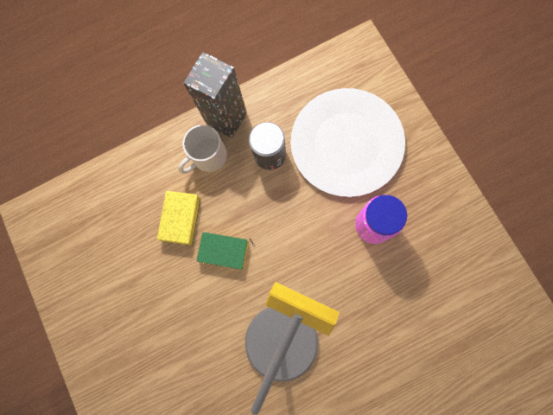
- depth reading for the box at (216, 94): 76.7 centimeters
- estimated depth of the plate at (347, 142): 94.9 centimeters
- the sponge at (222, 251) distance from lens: 89.1 centimeters
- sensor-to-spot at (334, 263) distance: 90.4 centimeters
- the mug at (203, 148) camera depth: 96.4 centimeters
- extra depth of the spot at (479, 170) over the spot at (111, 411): 95.4 centimeters
